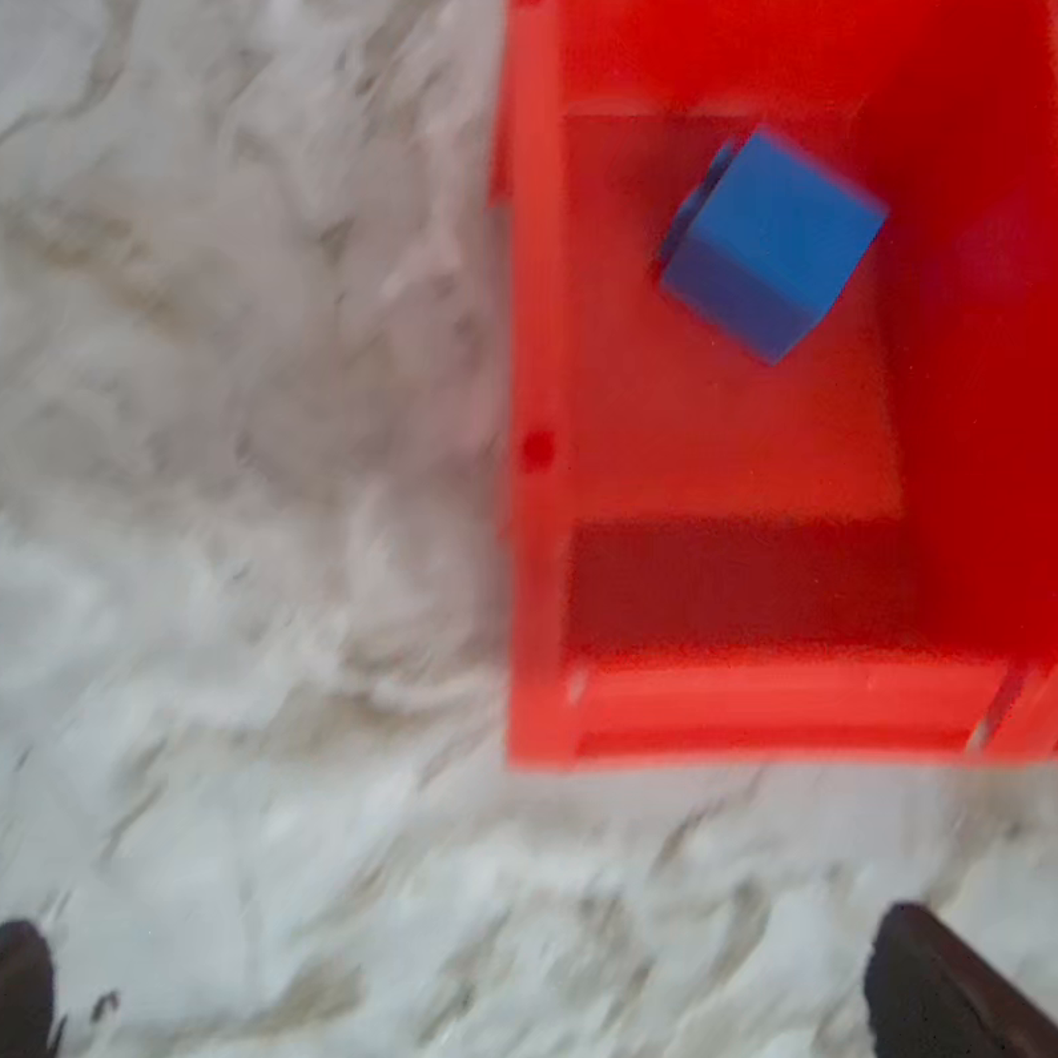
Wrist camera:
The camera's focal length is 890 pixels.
what is distance of the blue square lego to the camera
Report lengths in mm. Answer: I'd estimate 217 mm.
Is the blue square lego small enough across to fit a 23 mm opening? Answer: No.
